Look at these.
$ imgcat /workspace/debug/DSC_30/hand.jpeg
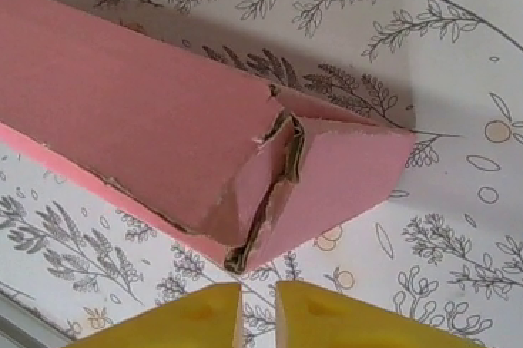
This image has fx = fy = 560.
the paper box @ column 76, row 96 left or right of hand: left
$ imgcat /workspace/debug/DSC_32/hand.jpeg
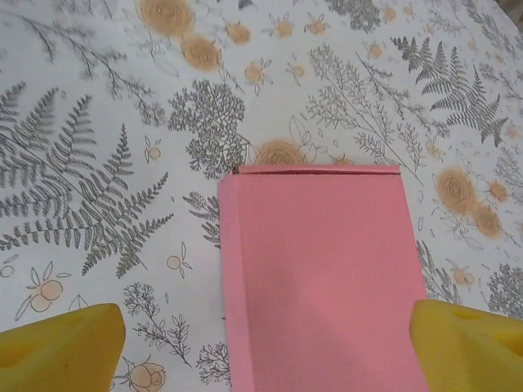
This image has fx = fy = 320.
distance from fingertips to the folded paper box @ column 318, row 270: 10.8 centimetres
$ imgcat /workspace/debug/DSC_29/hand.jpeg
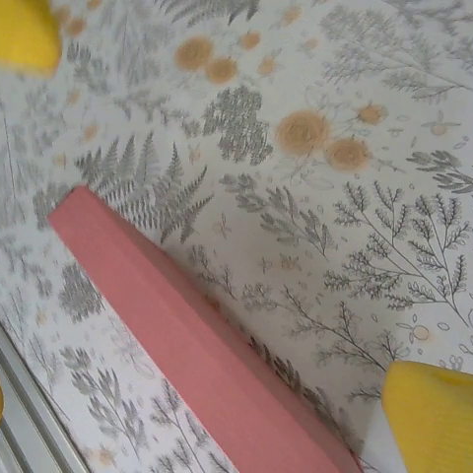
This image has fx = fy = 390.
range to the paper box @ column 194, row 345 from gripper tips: 7.4 centimetres
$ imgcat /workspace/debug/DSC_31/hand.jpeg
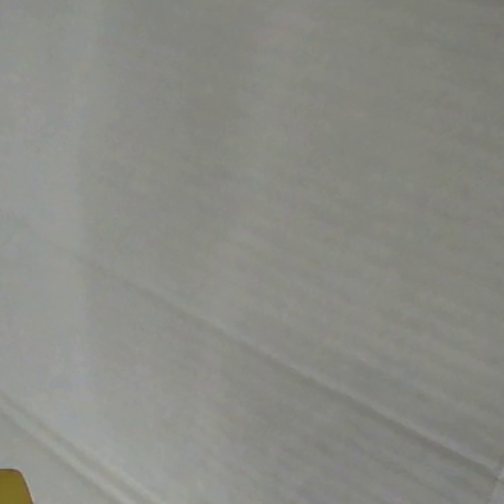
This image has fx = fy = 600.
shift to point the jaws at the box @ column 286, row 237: 0.8 centimetres left, then 2.7 centimetres up
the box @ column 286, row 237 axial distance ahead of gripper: 4.1 centimetres
